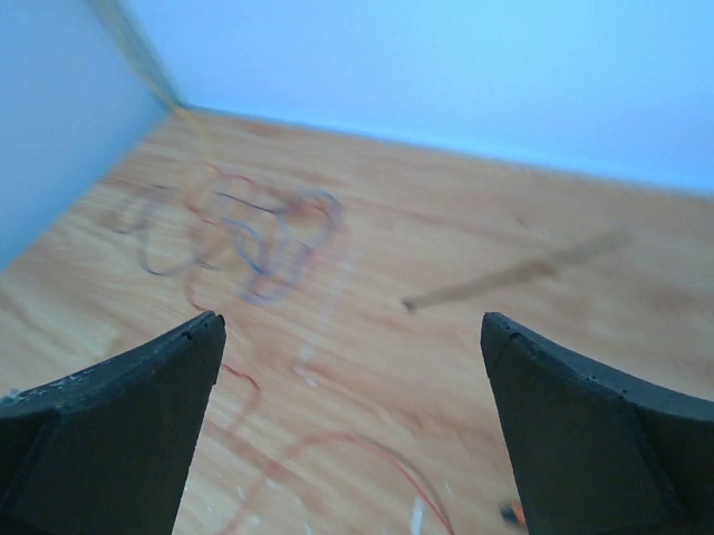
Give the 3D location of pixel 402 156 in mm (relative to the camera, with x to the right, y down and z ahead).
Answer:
(67, -151, 604)

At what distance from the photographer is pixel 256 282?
535 mm

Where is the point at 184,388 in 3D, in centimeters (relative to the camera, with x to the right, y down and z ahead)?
(-4.6, 3.4, 11.7)

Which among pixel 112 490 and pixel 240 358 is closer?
pixel 112 490

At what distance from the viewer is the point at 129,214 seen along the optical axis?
0.69 meters

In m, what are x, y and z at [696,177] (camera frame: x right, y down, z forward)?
(0.366, -0.093, 0.458)

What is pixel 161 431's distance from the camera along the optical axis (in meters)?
0.10

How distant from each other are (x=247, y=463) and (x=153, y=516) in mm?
335

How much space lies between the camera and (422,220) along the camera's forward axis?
52.7 centimetres

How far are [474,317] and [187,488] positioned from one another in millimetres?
320

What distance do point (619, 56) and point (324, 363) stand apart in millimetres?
415

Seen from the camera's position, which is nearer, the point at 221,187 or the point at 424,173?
the point at 424,173

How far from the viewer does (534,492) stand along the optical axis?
0.11 meters

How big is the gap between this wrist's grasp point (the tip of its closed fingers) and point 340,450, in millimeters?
284

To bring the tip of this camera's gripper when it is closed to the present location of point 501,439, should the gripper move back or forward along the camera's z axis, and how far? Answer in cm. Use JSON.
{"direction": "forward", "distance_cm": 21.3}

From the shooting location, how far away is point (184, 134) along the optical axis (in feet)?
2.60

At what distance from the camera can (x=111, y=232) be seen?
2.207 ft

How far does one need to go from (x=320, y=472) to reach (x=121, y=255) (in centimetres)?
44.4

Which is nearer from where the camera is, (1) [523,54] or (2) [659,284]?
(2) [659,284]

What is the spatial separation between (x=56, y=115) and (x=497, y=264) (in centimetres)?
75.2

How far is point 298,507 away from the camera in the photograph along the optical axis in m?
0.37

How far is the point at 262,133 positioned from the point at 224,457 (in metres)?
0.51

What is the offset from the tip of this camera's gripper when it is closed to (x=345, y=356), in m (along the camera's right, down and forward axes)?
(-0.002, 0.074, 0.296)

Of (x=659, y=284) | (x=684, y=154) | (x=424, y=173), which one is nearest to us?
(x=659, y=284)

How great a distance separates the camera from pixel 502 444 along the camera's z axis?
360mm

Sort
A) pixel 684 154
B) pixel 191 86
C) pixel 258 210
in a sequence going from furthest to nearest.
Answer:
pixel 191 86
pixel 258 210
pixel 684 154

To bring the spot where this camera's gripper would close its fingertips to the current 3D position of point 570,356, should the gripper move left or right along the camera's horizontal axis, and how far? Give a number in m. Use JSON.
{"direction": "right", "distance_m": 0.058}
